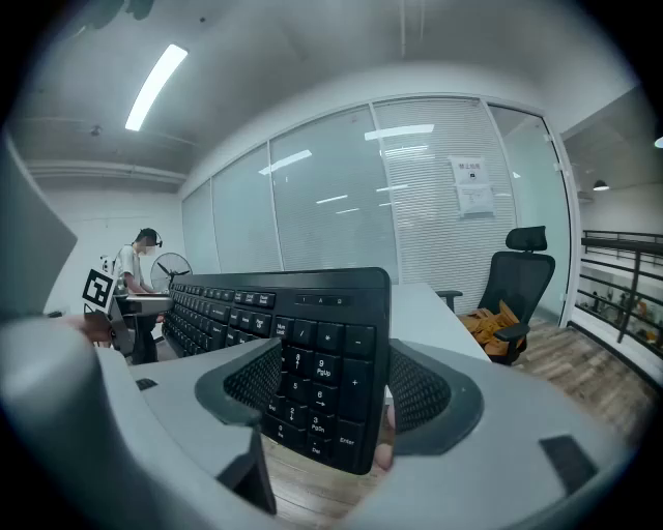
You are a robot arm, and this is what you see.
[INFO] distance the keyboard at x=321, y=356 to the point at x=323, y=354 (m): 0.002
